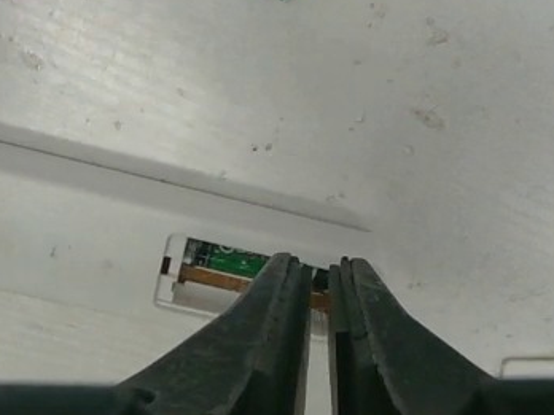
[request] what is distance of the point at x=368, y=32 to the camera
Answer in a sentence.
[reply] That's 7.3 in.
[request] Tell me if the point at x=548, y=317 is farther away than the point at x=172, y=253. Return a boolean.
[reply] True
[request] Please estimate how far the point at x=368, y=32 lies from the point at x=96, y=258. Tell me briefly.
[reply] roughly 3.8 in
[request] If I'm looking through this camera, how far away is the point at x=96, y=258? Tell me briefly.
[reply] Maybe 7.5 in.
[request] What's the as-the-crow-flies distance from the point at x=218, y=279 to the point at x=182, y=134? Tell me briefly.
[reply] Around 1.7 in, point to point.
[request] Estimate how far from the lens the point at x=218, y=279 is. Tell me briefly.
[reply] Roughly 7.6 in.
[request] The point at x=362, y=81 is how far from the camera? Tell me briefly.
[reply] 7.5 in, roughly.
